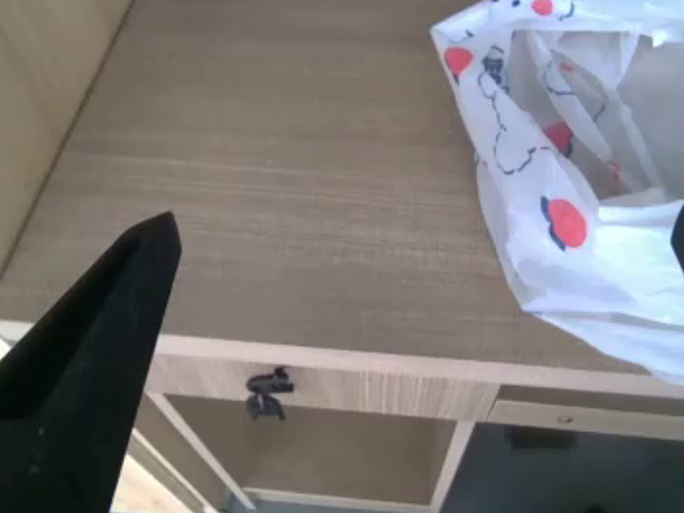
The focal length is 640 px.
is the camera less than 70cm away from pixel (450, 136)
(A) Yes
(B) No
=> (A)
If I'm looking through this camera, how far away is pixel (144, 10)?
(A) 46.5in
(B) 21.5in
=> (B)
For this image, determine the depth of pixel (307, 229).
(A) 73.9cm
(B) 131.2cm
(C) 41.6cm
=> (C)
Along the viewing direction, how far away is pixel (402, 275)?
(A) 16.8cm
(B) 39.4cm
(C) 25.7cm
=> (B)
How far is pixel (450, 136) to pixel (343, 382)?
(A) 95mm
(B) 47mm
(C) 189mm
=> (C)
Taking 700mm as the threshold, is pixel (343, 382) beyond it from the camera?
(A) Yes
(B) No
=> (B)
